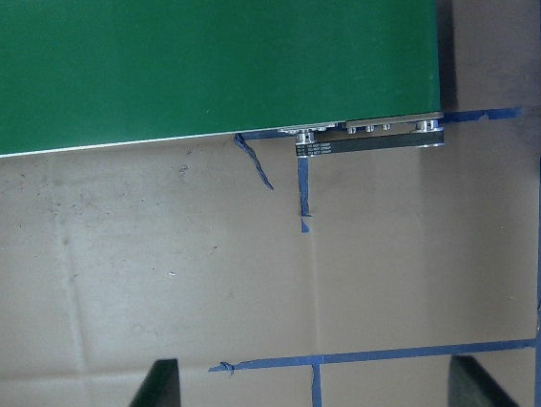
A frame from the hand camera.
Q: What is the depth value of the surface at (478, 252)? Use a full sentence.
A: The surface at (478, 252) has a depth from the camera of 17.6 in.
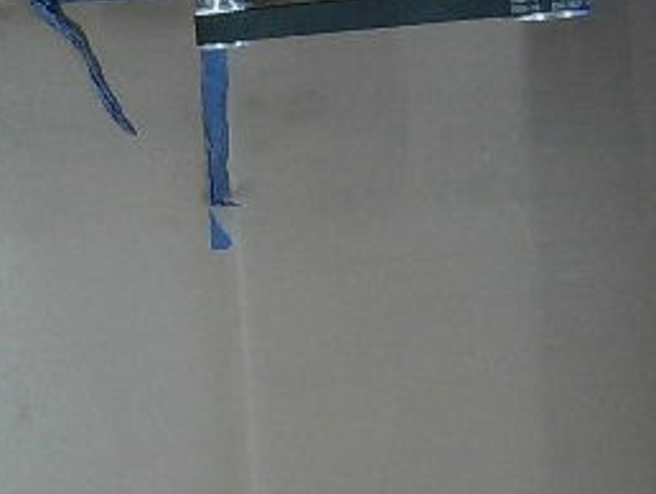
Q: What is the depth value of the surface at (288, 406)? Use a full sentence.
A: The surface at (288, 406) has a depth from the camera of 18.4 in.
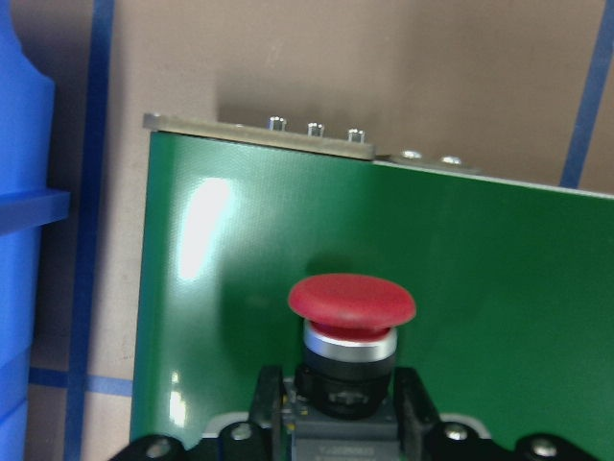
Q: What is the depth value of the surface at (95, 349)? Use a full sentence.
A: The surface at (95, 349) has a depth from the camera of 9.5 in.
